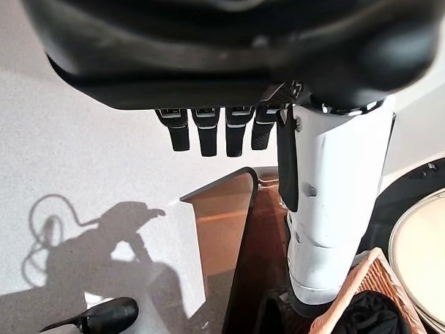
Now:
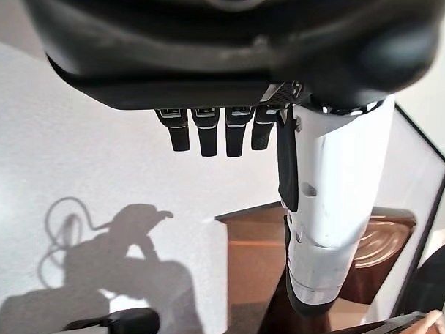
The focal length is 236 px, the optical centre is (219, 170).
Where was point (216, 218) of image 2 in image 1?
[181, 199]
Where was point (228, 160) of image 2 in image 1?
hidden
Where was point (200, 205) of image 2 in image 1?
[162, 189]
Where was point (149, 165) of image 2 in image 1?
[101, 157]
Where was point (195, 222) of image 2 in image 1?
[159, 206]
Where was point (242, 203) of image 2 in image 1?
[205, 180]
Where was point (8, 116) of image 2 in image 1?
out of view
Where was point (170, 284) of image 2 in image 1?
[143, 270]
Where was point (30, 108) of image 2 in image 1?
out of view
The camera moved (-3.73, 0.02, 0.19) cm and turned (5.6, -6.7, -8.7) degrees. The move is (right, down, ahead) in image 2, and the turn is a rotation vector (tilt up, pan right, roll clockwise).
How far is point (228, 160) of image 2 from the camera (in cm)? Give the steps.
Match in image 1: hidden, so can't triangulate
Depth ≈ 74.4 cm
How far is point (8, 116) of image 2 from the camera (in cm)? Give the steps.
Match in image 1: out of view, so can't triangulate
Depth ≈ 54.6 cm
